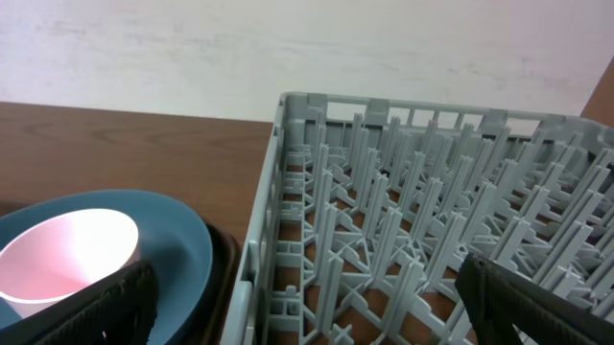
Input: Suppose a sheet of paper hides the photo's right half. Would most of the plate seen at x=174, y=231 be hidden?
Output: no
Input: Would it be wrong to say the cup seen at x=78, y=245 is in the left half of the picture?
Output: no
